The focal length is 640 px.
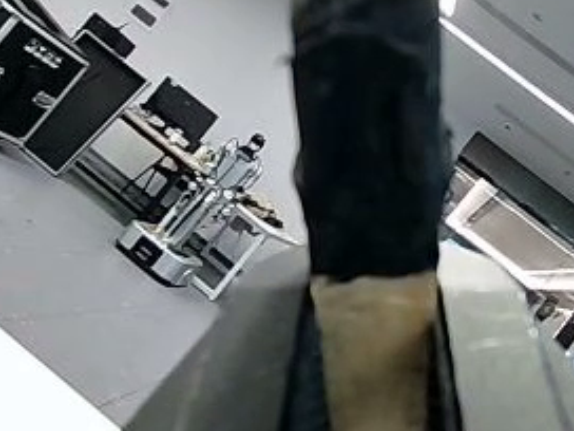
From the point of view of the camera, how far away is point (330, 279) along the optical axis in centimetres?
7.2

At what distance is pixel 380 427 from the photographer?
81 mm

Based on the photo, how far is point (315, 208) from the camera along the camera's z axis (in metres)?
0.068

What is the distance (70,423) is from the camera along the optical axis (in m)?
0.661

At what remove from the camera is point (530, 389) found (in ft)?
0.196

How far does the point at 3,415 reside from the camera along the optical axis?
60.7 centimetres
